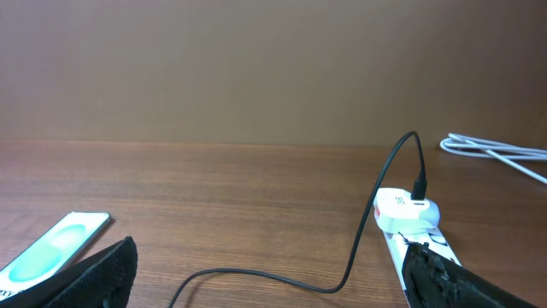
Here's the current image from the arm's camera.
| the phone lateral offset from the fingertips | left: 0.271 metres |
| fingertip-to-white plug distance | 0.283 metres |
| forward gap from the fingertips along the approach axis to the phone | 0.187 metres |
